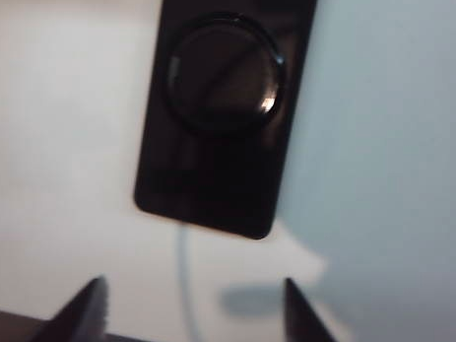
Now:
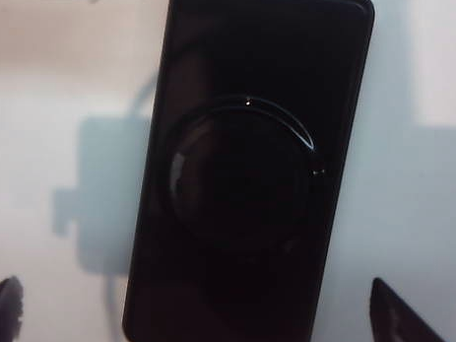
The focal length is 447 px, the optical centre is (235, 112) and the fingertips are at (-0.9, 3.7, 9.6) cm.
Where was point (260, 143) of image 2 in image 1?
[237, 47]
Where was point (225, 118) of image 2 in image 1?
[210, 28]
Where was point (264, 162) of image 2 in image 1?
[240, 62]
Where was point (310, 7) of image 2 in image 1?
out of view
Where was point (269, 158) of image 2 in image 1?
[243, 58]
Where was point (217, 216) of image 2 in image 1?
[204, 105]
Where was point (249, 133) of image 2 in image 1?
[229, 39]
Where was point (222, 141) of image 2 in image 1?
[208, 46]
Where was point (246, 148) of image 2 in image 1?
[226, 51]
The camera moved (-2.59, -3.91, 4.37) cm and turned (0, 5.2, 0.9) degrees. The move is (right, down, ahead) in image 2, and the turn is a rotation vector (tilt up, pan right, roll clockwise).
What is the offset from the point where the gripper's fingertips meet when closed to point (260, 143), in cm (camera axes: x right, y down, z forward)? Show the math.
Match in image 1: (237, 47)
Lens distortion: small
Corrected for the turn = (237, 47) rotated by (0, -5.2, -0.9) degrees = (195, 47)
Parallax in y = 47 − 143 = -96 px
Pixels from centre = 47 − 112 = -65 px
Depth = (focal length × move down − pixels from centre × move ahead) ÷ parallax = (447 × (-3.91) − (-65) × 4.37) ÷ (-96) = (-1747.77 − (-284.05)) ÷ (-96) = -1463.72 ÷ (-96) = 15.2 cm
Right of the camera = (x − centre x) × depth ÷ focal length = (260 − 235) × 15.2 ÷ 447 = 0.9 cm
Down from the camera = (y − centre y) × depth ÷ focal length = (143 − 112) × 15.2 ÷ 447 = 1.1 cm
From the fingertips = (right, down, depth) − fingertips = (0.9, 1.1, 15.2) − (-0.9, 3.7, 9.6) = (1.8, -2.6, 5.6) cm
Would the fingertips close on that exact spot? no
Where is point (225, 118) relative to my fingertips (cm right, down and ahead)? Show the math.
Match in image 1: (210, 28)
Lens distortion: small
Corrected for the turn = (210, 28) rotated by (0, -5.2, -0.9) degrees = (168, 28)
Parallax in y = 28 − 118 = -90 px
Pixels from centre = 28 − 112 = -84 px
Depth = (focal length × move down − pixels from centre × move ahead) ÷ parallax = (447 × (-3.91) − (-84) × 4.37) ÷ (-90) = (-1747.77 − (-367.08)) ÷ (-90) = -1380.69 ÷ (-90) = 15.3 cm
Right of the camera = (x − centre x) × depth ÷ focal length = (225 − 235) × 15.3 ÷ 447 = -0.3 cm
Down from the camera = (y − centre y) × depth ÷ focal length = (118 − 112) × 15.3 ÷ 447 = 0.2 cm
From the fingertips = (right, down, depth) − fingertips = (-0.3, 0.2, 15.3) − (-0.9, 3.7, 9.6) = (0.6, -3.5, 5.7) cm
Would the fingertips close on that exact spot? no
